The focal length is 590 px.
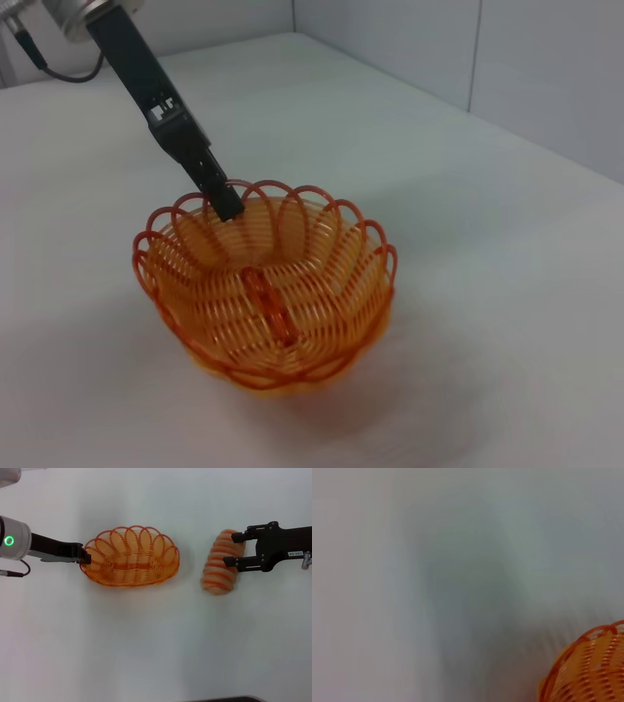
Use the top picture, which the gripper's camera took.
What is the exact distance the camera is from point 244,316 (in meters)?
0.329

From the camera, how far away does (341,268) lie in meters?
0.350

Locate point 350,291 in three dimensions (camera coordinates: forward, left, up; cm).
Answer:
(33.3, -1.8, -3.2)

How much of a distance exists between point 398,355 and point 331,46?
0.580m

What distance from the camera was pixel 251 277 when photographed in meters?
0.356

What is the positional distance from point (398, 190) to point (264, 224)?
0.442ft

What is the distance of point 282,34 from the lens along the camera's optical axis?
866 millimetres

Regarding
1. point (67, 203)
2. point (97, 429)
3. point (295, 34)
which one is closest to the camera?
point (97, 429)

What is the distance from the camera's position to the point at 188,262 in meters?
0.360

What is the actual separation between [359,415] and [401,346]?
0.175ft

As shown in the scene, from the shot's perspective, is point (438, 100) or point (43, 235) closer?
point (43, 235)

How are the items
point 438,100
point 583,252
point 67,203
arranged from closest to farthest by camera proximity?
point 583,252
point 67,203
point 438,100

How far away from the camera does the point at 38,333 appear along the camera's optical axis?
1.149 feet

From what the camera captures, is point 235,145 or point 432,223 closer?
point 432,223

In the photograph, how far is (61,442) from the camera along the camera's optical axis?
286 millimetres

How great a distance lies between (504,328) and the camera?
336 millimetres

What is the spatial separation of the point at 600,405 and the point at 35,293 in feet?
1.095

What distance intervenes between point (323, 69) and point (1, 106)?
367 mm

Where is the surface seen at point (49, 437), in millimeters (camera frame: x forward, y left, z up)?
(289, 130, -98)

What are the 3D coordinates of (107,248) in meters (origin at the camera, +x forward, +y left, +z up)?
(0.419, 0.149, -0.009)

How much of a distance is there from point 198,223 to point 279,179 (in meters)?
0.135

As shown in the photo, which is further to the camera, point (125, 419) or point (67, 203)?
point (67, 203)

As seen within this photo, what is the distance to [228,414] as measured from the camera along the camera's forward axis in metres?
0.295
